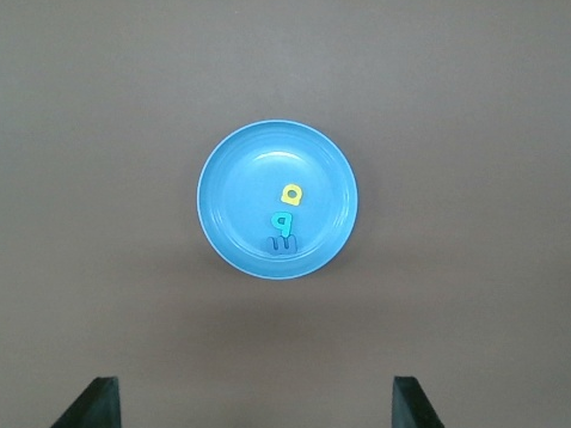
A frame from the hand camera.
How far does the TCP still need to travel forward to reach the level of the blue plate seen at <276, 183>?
42.5 centimeters.
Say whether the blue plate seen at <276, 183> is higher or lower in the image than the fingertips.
Higher.
